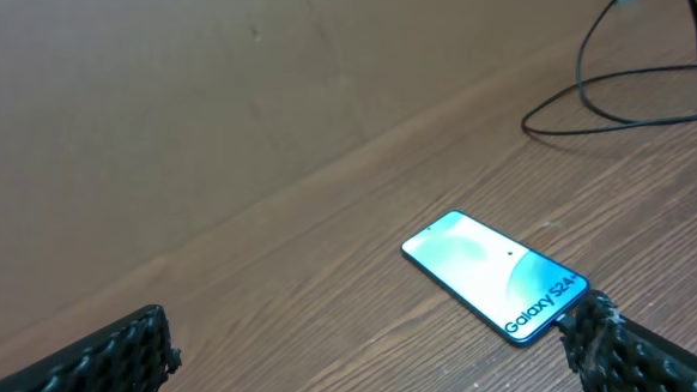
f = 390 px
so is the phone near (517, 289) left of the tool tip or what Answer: no
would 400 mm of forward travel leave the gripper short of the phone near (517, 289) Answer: no
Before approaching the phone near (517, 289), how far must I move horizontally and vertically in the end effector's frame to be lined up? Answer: right: 120 mm, down: 125 mm
